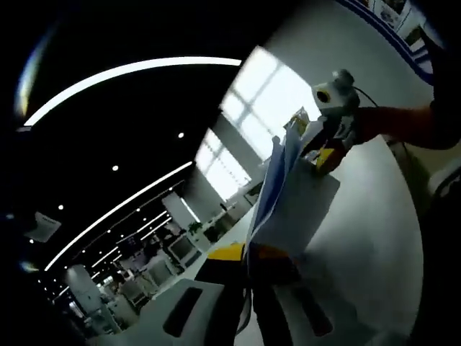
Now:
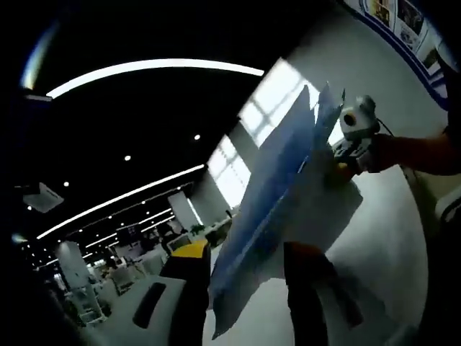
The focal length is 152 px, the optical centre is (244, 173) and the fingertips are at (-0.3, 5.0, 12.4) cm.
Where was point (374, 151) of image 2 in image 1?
[357, 128]
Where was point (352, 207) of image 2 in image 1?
[330, 193]
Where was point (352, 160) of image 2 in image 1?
[338, 143]
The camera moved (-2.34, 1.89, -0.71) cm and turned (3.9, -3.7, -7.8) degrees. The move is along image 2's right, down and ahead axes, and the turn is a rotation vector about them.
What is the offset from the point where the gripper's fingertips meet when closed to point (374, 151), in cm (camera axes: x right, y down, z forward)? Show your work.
Same point in image 1: (357, 128)
Lens distortion: too large to triangulate
Estimated depth ~ 19.0 cm
Right of the camera ~ 22.4 cm
Down from the camera ~ -3.8 cm
From the fingertips = (right, down, depth) - fingertips = (22.4, -3.8, 19.0) - (-0.3, 5.0, 12.4) = (22.7, -8.8, 6.6) cm
Would closing now pinch that exact spot? no
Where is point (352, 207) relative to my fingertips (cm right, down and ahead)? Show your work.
Same point in image 1: (330, 193)
Lens distortion: too large to triangulate
Estimated depth ~ 22.1 cm
Right of the camera ~ 19.6 cm
Down from the camera ~ 6.2 cm
From the fingertips = (right, down, depth) - fingertips = (19.6, 6.2, 22.1) - (-0.3, 5.0, 12.4) = (19.9, 1.2, 9.7) cm
Would closing now pinch that exact spot? no
